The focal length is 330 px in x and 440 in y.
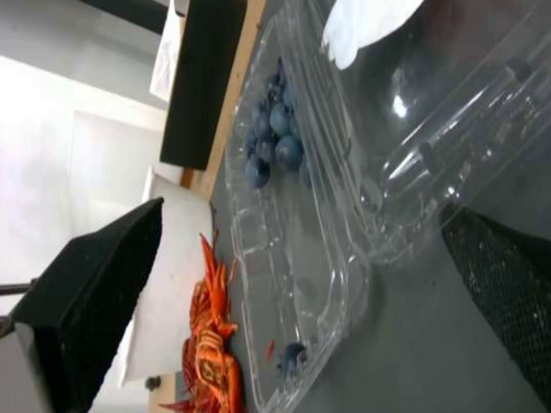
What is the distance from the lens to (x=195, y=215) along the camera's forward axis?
44.3 cm

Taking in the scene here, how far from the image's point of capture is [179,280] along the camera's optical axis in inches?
15.70

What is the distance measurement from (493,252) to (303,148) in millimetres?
139

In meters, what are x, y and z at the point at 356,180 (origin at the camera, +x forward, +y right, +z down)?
(0.178, 0.043, -0.010)

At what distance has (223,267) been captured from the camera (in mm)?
370

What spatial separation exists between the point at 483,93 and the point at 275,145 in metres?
0.148

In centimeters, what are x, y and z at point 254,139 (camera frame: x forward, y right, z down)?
(27.1, -1.7, -4.1)

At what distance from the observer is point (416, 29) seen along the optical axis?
15.1 centimetres

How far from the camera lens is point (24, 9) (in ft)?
2.151

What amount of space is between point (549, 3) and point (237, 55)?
16.65 inches

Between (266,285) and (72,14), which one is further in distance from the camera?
(72,14)

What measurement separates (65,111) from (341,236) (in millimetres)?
649

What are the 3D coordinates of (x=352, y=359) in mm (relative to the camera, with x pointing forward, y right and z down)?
(164, 38, 56)

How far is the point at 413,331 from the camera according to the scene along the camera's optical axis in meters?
0.133

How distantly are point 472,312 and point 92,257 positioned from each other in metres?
0.117

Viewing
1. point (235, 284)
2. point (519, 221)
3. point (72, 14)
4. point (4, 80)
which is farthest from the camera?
point (72, 14)

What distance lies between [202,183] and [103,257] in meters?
0.502

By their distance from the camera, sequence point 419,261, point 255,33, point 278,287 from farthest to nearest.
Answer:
1. point 255,33
2. point 278,287
3. point 419,261

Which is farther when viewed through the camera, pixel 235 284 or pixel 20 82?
pixel 20 82

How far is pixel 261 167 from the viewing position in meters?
0.252

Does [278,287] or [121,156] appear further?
[121,156]

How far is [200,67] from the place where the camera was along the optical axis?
0.489 m

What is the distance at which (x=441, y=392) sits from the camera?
11.9 cm
